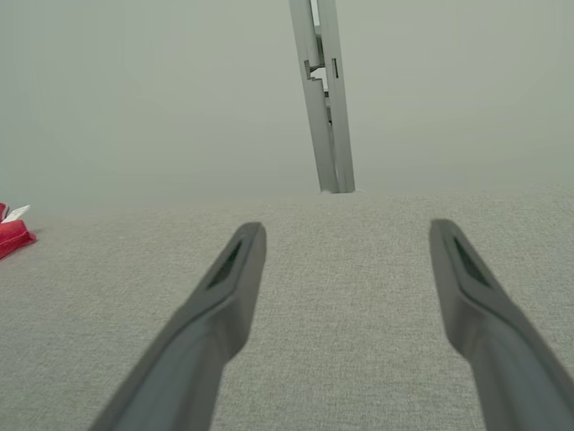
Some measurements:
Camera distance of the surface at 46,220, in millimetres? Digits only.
626

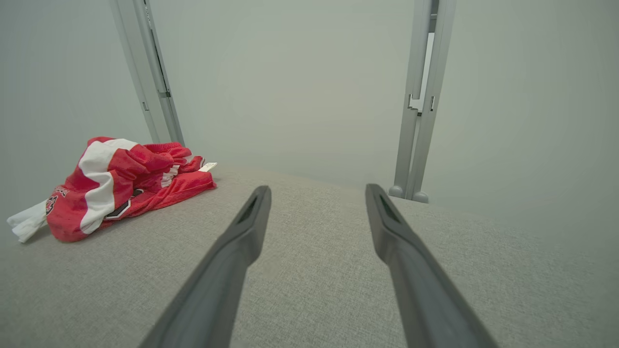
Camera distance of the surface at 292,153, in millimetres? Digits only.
851

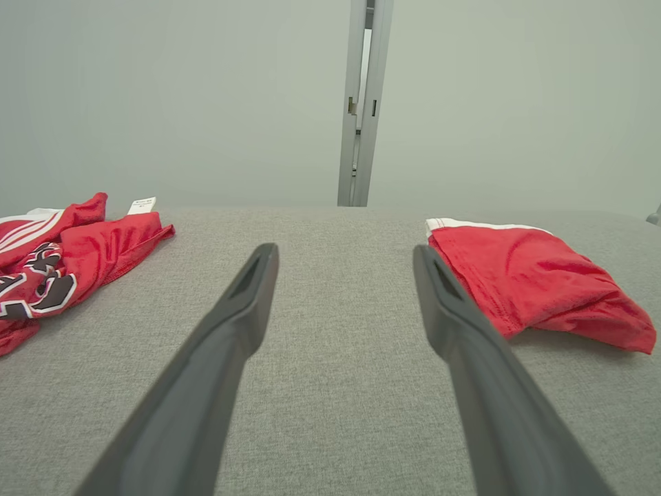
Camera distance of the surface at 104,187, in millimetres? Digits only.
757

